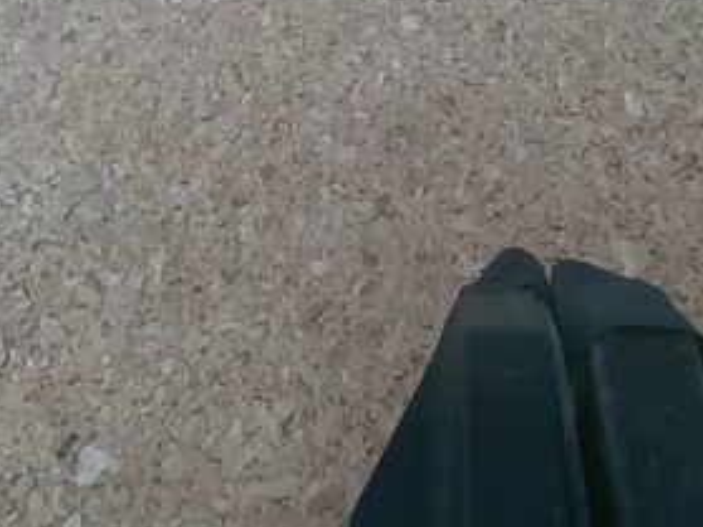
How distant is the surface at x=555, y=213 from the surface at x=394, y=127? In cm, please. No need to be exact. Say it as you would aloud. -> Three centimetres.
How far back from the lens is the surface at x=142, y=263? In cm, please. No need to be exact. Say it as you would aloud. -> Thirteen centimetres.
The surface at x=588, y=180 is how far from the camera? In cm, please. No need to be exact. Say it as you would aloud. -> Twelve centimetres.
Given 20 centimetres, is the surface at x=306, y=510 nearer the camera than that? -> Yes.
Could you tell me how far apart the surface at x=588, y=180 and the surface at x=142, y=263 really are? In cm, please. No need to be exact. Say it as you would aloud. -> Six centimetres.
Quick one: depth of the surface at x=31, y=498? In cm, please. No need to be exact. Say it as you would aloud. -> Eleven centimetres.
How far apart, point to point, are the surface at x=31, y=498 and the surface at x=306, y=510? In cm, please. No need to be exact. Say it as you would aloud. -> Three centimetres.
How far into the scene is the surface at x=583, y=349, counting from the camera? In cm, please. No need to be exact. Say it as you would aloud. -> Eight centimetres.
